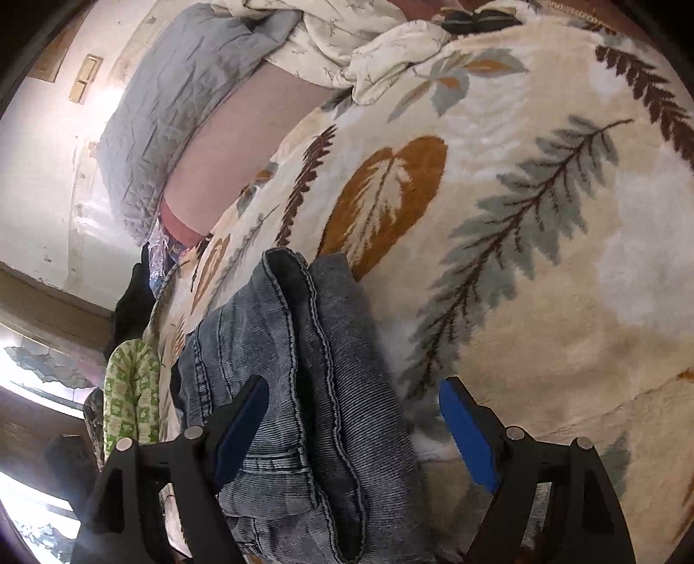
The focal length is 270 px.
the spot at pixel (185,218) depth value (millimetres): 518
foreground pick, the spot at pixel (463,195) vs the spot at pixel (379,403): spot at pixel (379,403)
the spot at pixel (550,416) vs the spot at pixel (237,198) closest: spot at pixel (550,416)
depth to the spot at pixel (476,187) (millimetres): 145
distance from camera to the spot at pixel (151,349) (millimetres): 566
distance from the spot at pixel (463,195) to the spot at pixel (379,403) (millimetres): 134
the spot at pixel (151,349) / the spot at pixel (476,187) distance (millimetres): 775
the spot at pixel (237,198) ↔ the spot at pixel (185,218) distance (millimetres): 157
